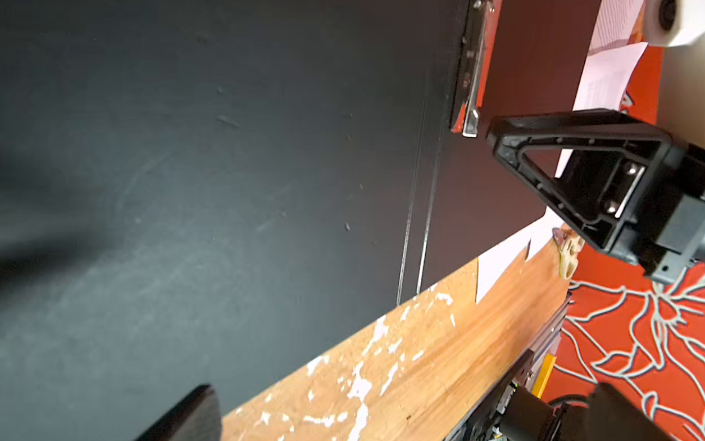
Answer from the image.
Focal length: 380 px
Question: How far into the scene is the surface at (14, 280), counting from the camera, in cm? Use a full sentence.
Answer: Measured from the camera, the surface at (14, 280) is 10.9 cm away.

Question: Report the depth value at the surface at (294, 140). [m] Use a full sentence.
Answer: In camera coordinates, the surface at (294, 140) has a depth of 0.149 m.

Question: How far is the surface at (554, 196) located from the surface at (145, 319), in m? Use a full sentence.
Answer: A straight line from the surface at (554, 196) to the surface at (145, 319) would be 0.195 m long.

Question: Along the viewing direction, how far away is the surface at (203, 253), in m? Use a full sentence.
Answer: Along the camera's viewing axis, the surface at (203, 253) is 0.141 m out.

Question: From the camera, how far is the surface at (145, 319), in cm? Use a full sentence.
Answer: In camera coordinates, the surface at (145, 319) has a depth of 13.6 cm.

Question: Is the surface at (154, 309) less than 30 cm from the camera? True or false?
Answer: True

